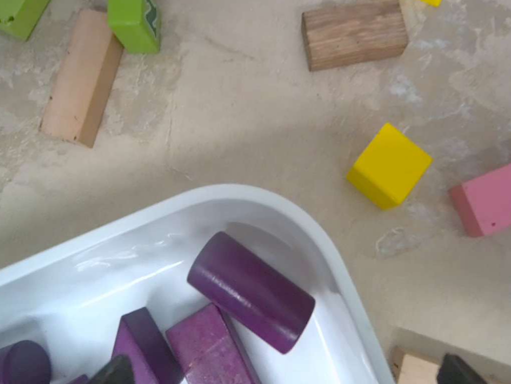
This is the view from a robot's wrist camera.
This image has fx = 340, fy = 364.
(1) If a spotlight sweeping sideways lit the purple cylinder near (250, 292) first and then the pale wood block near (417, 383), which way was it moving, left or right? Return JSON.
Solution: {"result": "right"}
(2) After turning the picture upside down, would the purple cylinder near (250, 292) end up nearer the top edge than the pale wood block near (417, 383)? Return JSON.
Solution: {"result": "no"}
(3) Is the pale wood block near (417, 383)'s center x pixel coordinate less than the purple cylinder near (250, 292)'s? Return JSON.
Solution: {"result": "no"}
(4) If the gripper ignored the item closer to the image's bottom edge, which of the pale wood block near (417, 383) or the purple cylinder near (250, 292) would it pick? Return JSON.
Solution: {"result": "the purple cylinder"}
